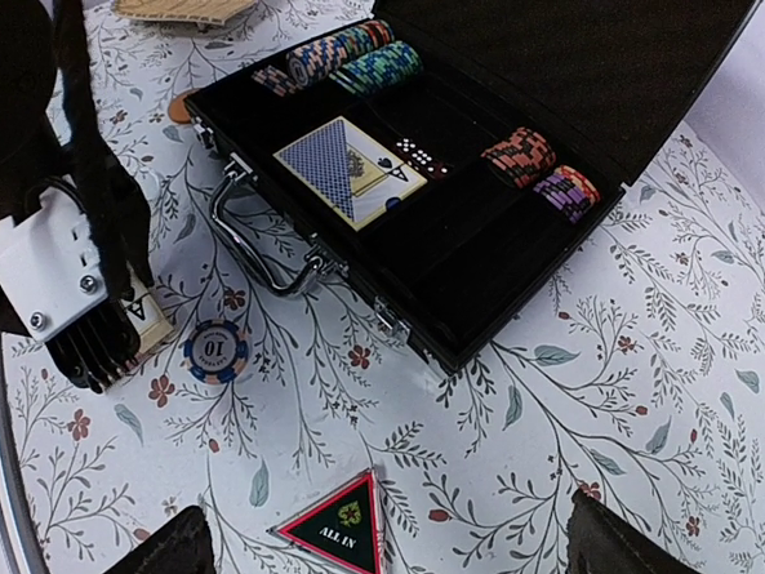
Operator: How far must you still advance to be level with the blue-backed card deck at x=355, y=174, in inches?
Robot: 9.1 inches
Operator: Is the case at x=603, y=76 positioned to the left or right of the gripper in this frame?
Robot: right
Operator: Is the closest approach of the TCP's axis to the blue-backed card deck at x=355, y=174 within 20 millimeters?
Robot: no
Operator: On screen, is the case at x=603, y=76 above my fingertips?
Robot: yes
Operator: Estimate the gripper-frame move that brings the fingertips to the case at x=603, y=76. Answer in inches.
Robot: right by 6.5 inches / up by 5.1 inches / forward by 10.2 inches
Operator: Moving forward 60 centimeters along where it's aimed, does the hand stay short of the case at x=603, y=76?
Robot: no
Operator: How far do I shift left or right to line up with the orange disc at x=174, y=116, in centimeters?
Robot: left by 18.8 centimeters
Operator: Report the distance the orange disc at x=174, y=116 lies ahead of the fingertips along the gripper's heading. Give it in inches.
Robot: 12.5 inches
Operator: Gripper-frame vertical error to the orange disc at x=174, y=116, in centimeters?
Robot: up by 9.8 centimeters
